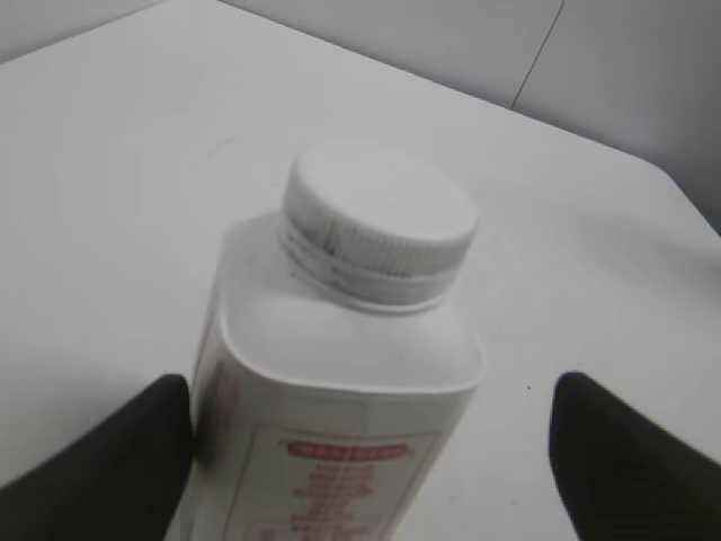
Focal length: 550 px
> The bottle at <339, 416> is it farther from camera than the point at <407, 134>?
no
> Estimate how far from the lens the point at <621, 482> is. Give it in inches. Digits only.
3.6
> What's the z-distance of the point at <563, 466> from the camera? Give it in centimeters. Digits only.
11.3
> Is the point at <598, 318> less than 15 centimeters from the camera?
no
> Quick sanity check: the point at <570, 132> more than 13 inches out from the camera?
yes
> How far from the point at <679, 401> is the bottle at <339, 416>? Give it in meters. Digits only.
0.288
